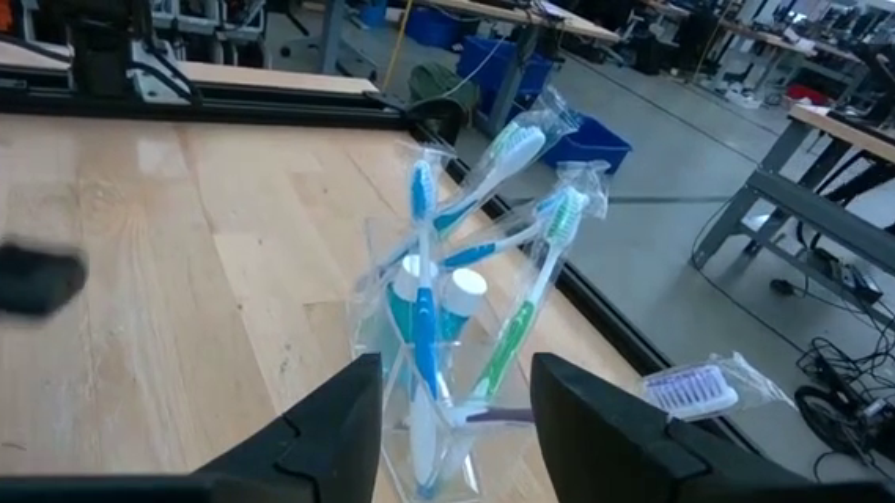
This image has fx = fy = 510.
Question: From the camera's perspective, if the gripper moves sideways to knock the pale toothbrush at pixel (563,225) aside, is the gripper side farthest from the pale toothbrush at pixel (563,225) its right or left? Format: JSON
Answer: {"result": "left"}

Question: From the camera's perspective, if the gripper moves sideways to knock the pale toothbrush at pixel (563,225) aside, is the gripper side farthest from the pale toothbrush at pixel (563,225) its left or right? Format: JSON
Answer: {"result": "left"}

